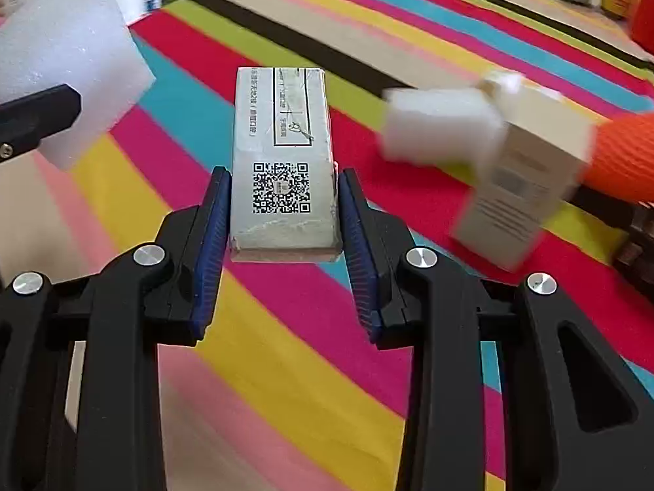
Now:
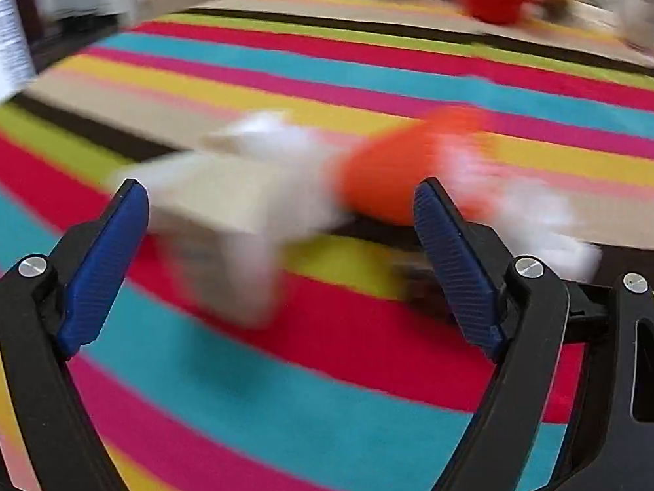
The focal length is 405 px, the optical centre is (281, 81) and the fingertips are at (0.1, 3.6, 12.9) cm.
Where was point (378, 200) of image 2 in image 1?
[607, 173]
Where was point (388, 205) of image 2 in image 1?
[616, 180]
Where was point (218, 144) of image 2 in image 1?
[483, 87]
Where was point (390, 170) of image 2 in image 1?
[631, 148]
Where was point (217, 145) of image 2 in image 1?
[482, 87]
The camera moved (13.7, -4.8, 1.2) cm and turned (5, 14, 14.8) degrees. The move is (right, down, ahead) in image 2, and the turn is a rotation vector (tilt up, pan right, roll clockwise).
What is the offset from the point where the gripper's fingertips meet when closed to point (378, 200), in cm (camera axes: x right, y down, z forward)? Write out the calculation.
Same point in image 1: (607, 173)
Lens distortion: too large to triangulate
Estimated depth: about 25.0 cm
Right of the camera: about 6.3 cm
Down from the camera: about 7.7 cm
Offset = (right, down, depth) - fingertips = (6.3, 7.7, 25.0) - (0.1, 3.6, 12.9) = (6.2, 4.1, 12.1) cm
Is that point where the fingertips would close? no
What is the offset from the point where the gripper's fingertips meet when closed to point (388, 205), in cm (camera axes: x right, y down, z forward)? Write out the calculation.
Same point in image 1: (616, 180)
Lens distortion: too large to triangulate
Estimated depth: about 24.3 cm
Right of the camera: about 6.8 cm
Down from the camera: about 7.8 cm
Offset = (right, down, depth) - fingertips = (6.8, 7.8, 24.3) - (0.1, 3.6, 12.9) = (6.7, 4.2, 11.4) cm
Is that point where the fingertips would close? no
